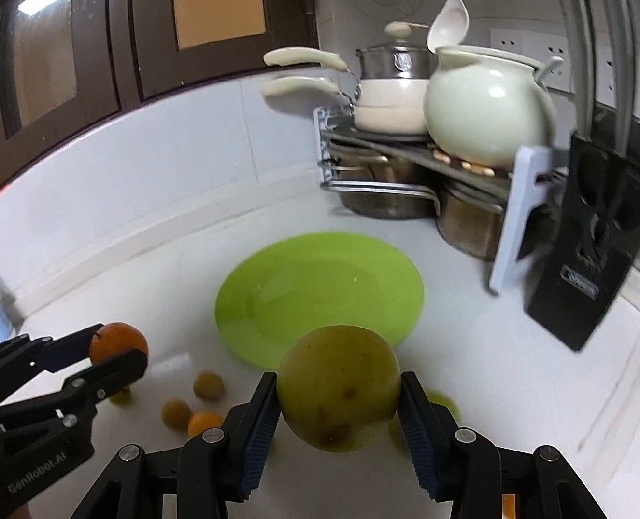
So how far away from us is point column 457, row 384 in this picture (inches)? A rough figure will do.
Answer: About 8in.
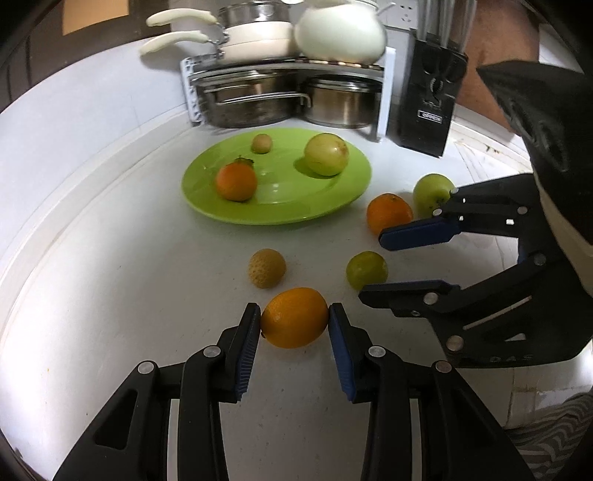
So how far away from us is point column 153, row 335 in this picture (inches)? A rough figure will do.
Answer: About 5in.
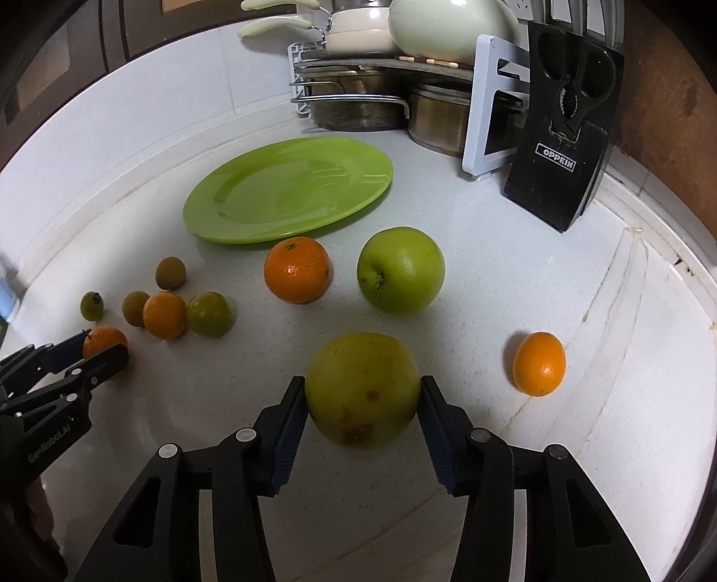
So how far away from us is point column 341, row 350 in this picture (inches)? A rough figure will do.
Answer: About 4in.
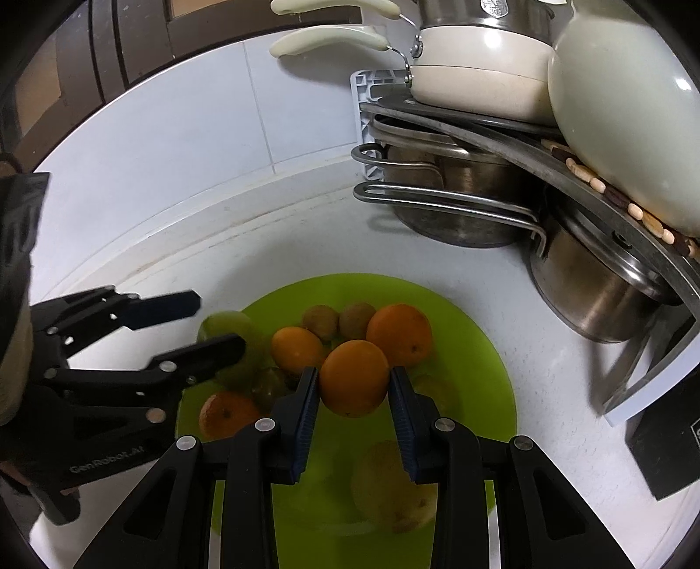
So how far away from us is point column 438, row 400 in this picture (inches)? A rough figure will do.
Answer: About 5in.
